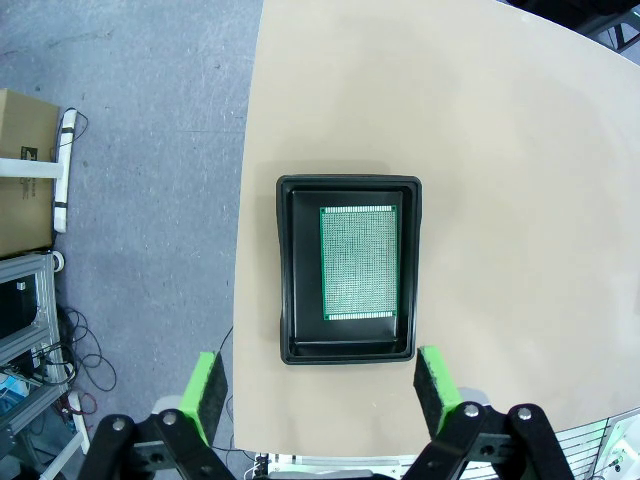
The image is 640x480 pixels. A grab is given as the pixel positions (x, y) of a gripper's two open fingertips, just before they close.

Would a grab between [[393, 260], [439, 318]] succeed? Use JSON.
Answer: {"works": false, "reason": "slips"}

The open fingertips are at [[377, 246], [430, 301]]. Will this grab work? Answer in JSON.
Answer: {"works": true}

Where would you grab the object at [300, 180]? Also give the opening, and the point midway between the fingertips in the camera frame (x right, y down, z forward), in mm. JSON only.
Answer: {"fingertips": [[351, 270], [421, 268]], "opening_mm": 75, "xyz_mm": [70, 25, 369]}

